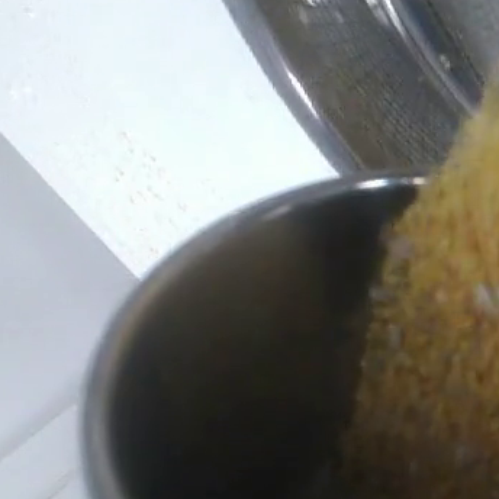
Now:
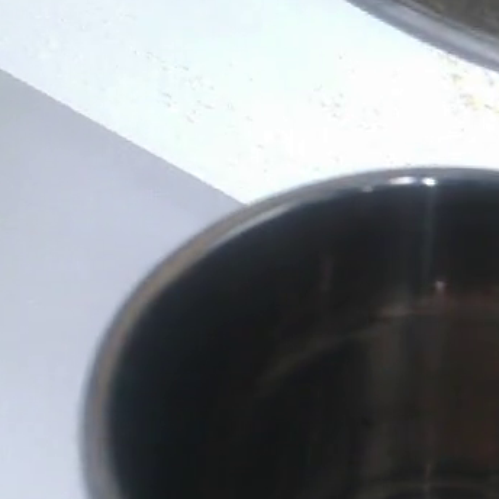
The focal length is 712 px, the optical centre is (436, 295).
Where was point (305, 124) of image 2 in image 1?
hidden
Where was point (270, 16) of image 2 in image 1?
[251, 138]
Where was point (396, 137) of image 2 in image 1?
hidden
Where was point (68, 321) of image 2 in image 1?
out of view
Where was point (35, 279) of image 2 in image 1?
out of view
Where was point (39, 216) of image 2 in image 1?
out of view
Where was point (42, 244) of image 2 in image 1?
out of view
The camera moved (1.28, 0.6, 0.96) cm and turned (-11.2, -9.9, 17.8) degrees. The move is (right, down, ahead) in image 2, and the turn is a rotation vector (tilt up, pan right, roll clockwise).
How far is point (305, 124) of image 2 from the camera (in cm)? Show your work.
Match in image 1: hidden, so can't triangulate
Depth ≈ 33.7 cm
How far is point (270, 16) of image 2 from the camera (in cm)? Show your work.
Match in image 1: (251, 138)
Lens distortion: small
Without the rotation = (251, 138) rotated by (11.2, 9.9, -17.8) degrees = (308, 42)
Parallax in x = 308 - 270 = 38 px
Pixels from centre = 308 - 436 = -128 px
Depth = (focal length · move right - pixels from centre · move ahead) / parallax = (712 · 1.28 - (-128) · 0.96) / 38 = (911.36 - (-122.88)) / 38 = 1034.24 / 38 = 27.2 cm
